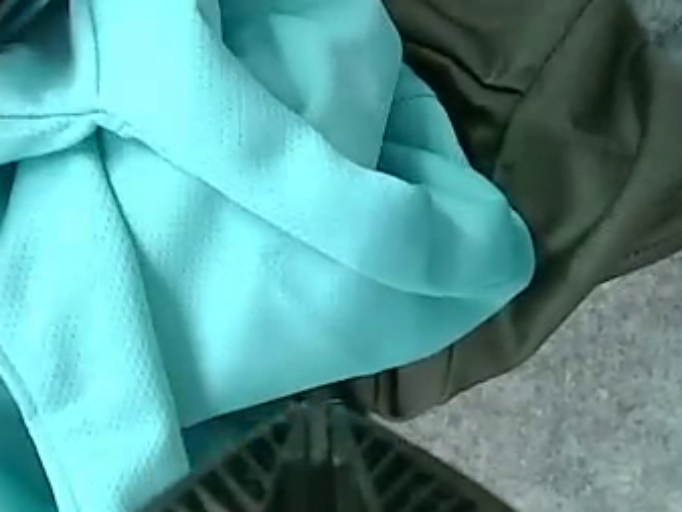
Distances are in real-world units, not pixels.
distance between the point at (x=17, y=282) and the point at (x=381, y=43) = 94 mm
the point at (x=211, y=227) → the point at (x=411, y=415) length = 89 mm
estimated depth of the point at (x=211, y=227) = 168 mm
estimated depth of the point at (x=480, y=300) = 192 mm
